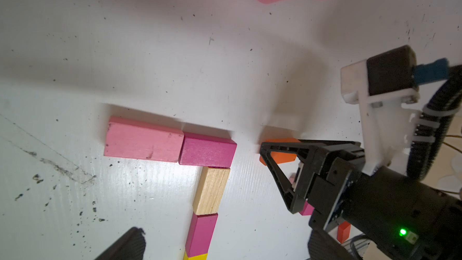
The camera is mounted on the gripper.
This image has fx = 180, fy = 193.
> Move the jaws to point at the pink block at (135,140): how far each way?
left: 7.7 cm, up: 2.1 cm
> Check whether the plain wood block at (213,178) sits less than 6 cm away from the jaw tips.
no
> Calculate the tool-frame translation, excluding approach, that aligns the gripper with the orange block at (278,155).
right: 6.7 cm, down: 3.6 cm
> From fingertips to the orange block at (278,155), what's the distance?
15.5 cm
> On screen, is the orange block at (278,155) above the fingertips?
yes
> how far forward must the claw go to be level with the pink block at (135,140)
6.7 cm
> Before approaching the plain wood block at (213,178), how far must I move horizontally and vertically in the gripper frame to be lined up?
left: 1.6 cm, down: 4.0 cm
